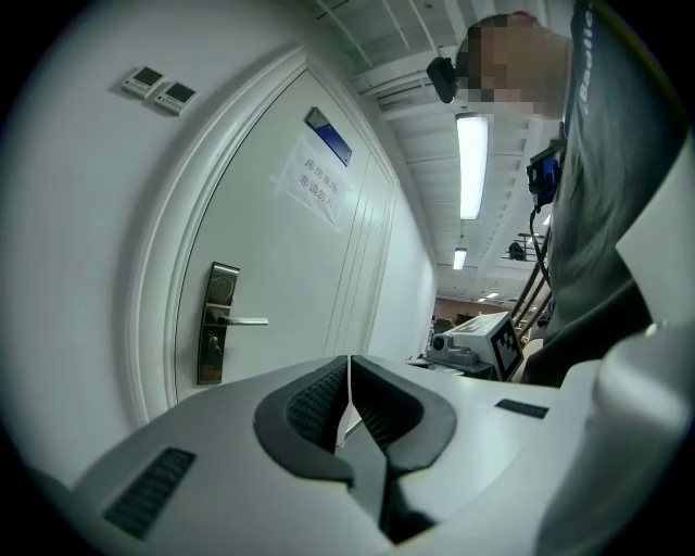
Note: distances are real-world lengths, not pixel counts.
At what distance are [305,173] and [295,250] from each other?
0.937 ft

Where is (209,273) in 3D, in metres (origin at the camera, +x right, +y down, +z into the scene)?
(-0.342, -0.010, 0.334)

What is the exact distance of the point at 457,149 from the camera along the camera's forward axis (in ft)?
3.55

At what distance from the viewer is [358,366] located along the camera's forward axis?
0.09 metres

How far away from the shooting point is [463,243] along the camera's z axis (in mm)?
2727

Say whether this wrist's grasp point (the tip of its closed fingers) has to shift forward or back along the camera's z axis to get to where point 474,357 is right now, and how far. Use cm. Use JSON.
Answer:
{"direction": "forward", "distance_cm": 2.5}

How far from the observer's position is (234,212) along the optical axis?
36.4cm

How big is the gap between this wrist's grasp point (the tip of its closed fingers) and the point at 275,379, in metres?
0.06

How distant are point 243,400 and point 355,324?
89.7cm

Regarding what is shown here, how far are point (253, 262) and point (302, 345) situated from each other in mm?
378

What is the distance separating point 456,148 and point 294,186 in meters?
1.54

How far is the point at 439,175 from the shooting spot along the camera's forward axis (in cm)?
147.1

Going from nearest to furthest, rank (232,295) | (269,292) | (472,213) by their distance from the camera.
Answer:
(232,295) → (269,292) → (472,213)

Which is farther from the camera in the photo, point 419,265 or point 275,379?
point 419,265

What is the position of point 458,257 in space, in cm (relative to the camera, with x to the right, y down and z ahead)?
(195.4, -34.0, 256.4)

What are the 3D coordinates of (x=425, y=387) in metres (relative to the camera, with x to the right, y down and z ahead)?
(0.036, 0.051, 0.064)

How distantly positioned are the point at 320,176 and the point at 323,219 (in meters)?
0.18

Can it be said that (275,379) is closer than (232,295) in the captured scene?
Yes

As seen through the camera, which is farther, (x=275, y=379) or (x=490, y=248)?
(x=490, y=248)

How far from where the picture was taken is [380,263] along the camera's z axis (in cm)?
106.6

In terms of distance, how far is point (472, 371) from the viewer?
11.9cm

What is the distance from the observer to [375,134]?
83.2 centimetres

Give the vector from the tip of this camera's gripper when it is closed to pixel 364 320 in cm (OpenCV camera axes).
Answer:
(9.4, 22.0, 88.9)

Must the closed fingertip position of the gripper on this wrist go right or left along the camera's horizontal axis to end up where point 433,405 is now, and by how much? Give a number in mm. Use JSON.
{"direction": "right", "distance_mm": 26}

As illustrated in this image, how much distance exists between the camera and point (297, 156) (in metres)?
0.48

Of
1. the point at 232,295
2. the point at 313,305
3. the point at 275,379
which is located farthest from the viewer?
the point at 313,305

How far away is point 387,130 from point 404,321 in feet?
6.32
